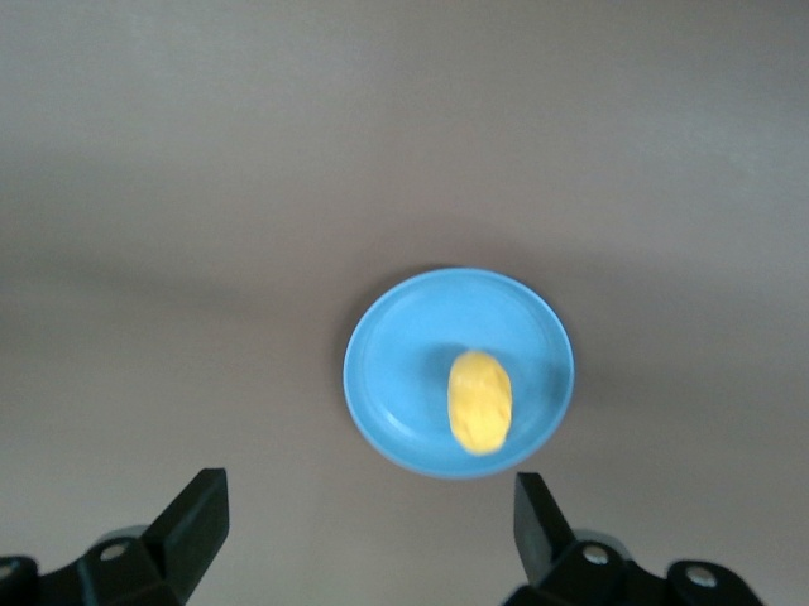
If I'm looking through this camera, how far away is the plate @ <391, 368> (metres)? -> Approx. 0.435 m.
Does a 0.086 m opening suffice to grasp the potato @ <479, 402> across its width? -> Yes.
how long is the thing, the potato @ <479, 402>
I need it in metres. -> Approx. 0.089 m.
